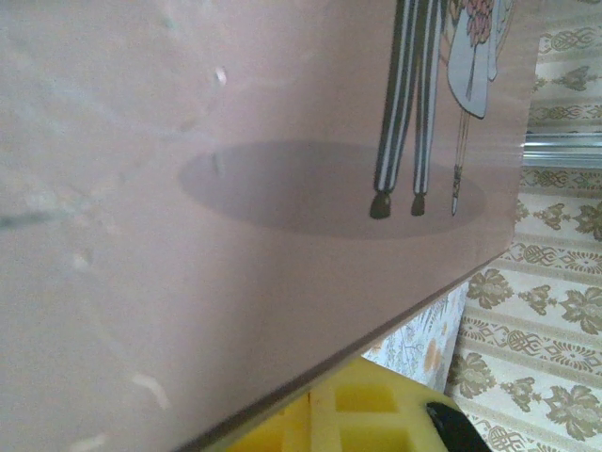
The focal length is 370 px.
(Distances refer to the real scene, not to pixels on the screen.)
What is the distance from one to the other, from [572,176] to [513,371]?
336 mm

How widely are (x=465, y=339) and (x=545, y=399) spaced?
0.127 metres

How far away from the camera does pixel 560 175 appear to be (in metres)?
0.616

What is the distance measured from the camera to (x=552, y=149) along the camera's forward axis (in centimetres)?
61.7

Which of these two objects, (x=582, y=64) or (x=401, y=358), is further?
(x=582, y=64)

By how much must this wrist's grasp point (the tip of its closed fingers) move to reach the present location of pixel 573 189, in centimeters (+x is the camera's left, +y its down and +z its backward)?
(-44.2, -9.5, -50.4)

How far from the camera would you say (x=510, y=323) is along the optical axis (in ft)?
1.859

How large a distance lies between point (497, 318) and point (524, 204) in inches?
8.02

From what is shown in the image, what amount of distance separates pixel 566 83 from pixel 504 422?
19.30 inches

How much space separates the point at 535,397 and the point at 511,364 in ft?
0.163

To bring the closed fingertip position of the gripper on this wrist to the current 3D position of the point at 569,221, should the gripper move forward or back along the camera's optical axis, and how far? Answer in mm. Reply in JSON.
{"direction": "forward", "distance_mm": 488}

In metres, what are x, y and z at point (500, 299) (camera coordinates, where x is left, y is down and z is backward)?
(-0.317, 0.118, -0.586)

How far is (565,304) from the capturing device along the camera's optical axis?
0.540 m

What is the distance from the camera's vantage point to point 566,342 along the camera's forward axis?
1.713 ft

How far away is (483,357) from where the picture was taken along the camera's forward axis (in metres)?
0.565

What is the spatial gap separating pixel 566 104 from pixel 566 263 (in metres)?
0.242

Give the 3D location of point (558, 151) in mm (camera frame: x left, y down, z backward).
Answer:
(-429, -127, -612)

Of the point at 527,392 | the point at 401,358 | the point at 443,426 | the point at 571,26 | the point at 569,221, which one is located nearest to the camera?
the point at 443,426

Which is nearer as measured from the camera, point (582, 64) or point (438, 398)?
point (438, 398)

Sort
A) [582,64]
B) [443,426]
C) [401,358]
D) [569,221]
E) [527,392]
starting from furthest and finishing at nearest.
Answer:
1. [569,221]
2. [527,392]
3. [582,64]
4. [401,358]
5. [443,426]

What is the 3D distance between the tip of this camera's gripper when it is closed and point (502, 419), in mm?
570

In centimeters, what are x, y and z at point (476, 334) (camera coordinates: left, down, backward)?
(-27.6, 17.3, -58.3)

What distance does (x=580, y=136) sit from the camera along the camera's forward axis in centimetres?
58.9

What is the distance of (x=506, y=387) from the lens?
1.756ft

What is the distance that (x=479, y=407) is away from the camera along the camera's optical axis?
0.542m

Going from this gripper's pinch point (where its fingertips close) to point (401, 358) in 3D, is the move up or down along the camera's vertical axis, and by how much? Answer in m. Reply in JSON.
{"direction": "down", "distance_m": 0.088}

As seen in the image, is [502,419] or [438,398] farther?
[502,419]
